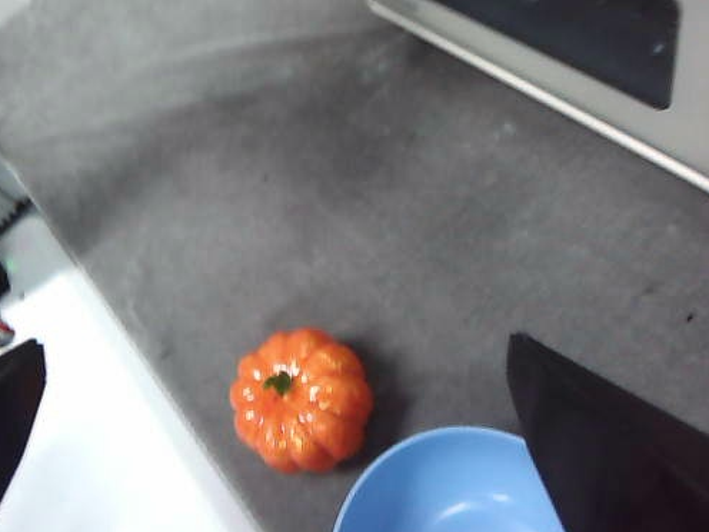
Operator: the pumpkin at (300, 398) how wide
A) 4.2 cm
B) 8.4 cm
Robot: B
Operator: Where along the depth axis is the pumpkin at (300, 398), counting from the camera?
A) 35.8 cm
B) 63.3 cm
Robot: A
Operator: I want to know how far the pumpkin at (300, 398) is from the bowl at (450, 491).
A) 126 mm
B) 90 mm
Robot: B
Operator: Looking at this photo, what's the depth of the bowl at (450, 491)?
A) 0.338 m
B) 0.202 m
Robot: A
